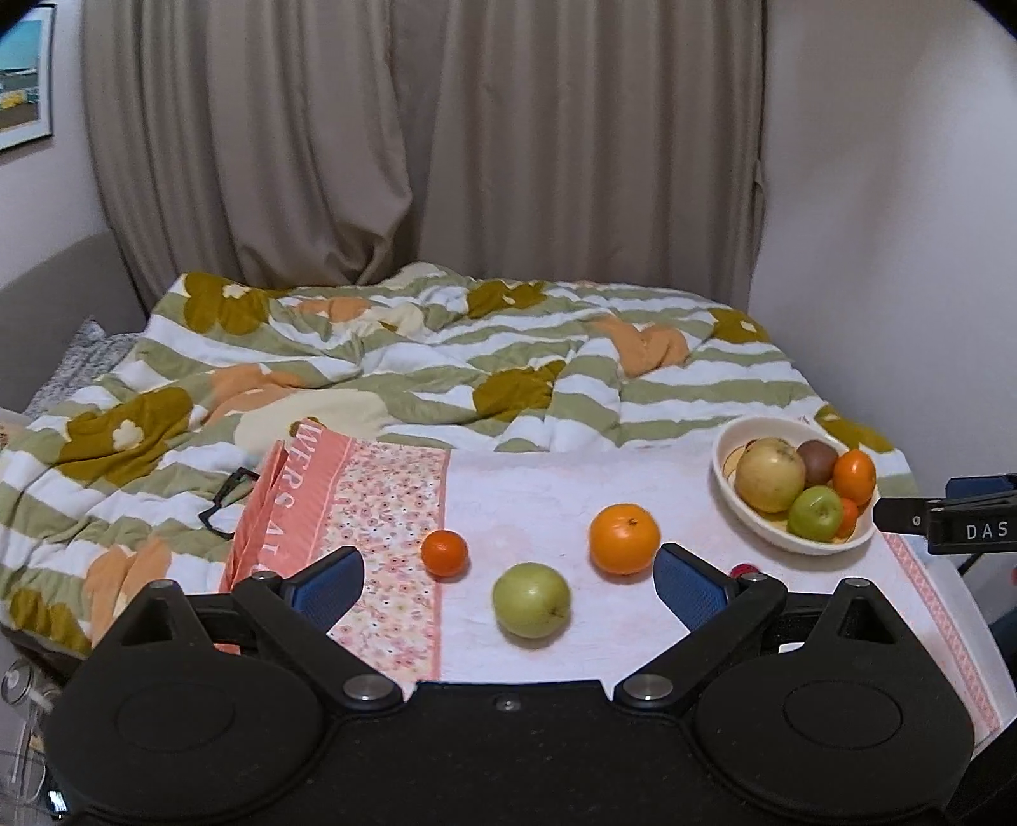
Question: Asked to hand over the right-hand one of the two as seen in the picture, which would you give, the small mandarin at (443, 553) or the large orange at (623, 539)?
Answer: the large orange

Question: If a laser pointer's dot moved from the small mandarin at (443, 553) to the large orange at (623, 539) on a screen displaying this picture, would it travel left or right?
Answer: right

